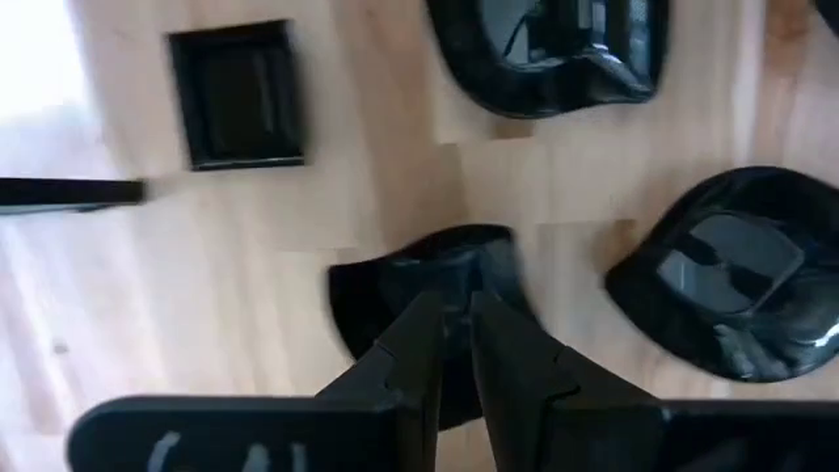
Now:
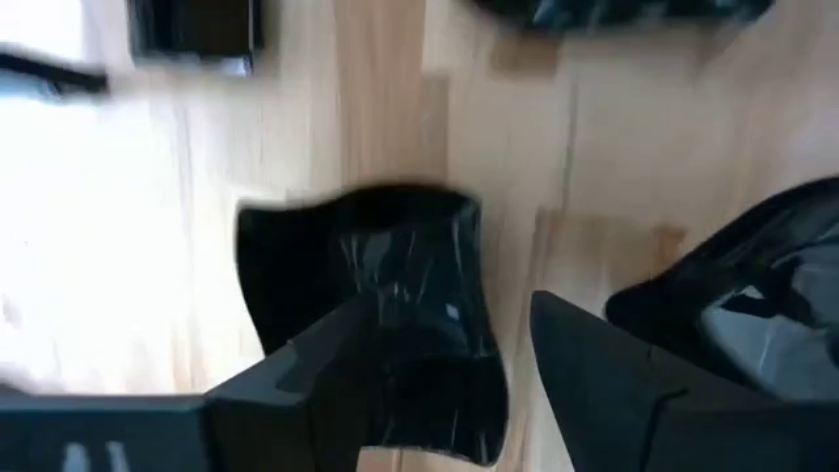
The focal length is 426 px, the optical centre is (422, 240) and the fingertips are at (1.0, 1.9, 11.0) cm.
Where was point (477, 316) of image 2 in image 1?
[523, 306]
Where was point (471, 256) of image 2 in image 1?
[512, 267]
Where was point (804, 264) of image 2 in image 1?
[706, 229]
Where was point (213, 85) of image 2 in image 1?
[255, 176]
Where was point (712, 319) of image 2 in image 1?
[663, 272]
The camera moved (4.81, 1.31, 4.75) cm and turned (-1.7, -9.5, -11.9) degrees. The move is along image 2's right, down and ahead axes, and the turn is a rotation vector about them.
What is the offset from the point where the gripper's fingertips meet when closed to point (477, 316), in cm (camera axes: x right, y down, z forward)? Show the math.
Same point in image 1: (523, 306)
Lens distortion: small
With the camera's turn undone = (523, 306) rotated by (1.7, 9.5, 11.9) degrees = (584, 324)
Parallax in x = 584 - 477 = 107 px
Pixels from centre = 584 - 422 = 162 px
Depth = (focal length * move right - pixels from centre * move ahead) / parallax = (426 * 4.81 - 162 * 4.75) / 107 = (2049.06 - 769.5) / 107 = 1279.56 / 107 = 12.0 cm
Right of the camera = (x - centre x) * depth / focal length = (477 - 422) * 12.0 / 426 = 1.5 cm
Down from the camera = (y - centre y) * depth / focal length = (316 - 240) * 12.0 / 426 = 2.1 cm
From the fingertips = (right, down, depth) - fingertips = (1.5, 2.1, 12.0) - (1.0, 1.9, 11.0) = (0.5, 0.2, 1.0) cm
Between the fingers? maybe
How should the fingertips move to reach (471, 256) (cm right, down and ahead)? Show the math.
Same point in image 1: (512, 267)
Lens distortion: small
With the camera's turn undone = (512, 267) rotated by (1.7, 9.5, 11.9) degrees = (582, 282)
Parallax in x = 582 - 471 = 111 px
Pixels from centre = 582 - 422 = 160 px
Depth = (focal length * move right - pixels from centre * move ahead) / parallax = (426 * 4.81 - 160 * 4.75) / 111 = (2049.06 - 760) / 111 = 1289.06 / 111 = 11.6 cm
Right of the camera = (x - centre x) * depth / focal length = (471 - 422) * 11.6 / 426 = 1.3 cm
Down from the camera = (y - centre y) * depth / focal length = (256 - 240) * 11.6 / 426 = 0.4 cm
From the fingertips = (right, down, depth) - fingertips = (1.3, 0.4, 11.6) - (1.0, 1.9, 11.0) = (0.3, -1.5, 0.6) cm
Between the fingers? maybe
